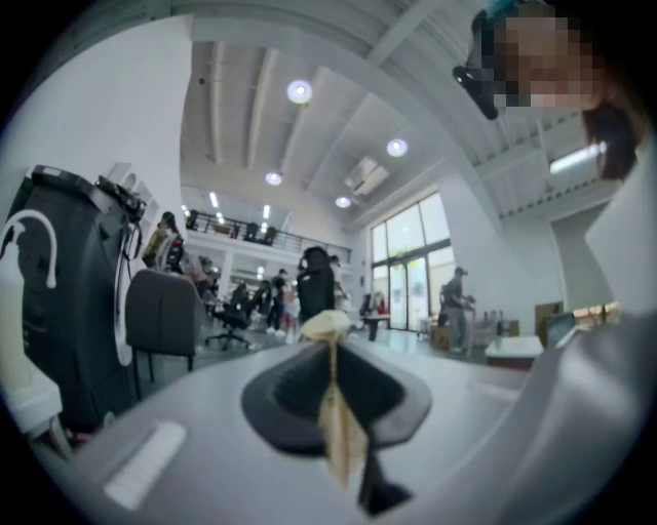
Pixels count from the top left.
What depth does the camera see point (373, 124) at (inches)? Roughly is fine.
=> Approximately 138 inches.
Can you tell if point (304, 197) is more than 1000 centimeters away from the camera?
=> no
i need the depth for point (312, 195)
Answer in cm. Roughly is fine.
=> Estimated at 663 centimeters.
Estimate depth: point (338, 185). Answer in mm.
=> Maybe 6082 millimeters.
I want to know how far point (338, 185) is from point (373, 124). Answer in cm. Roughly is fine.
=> The distance is about 283 centimeters.
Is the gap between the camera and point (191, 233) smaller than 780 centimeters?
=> yes
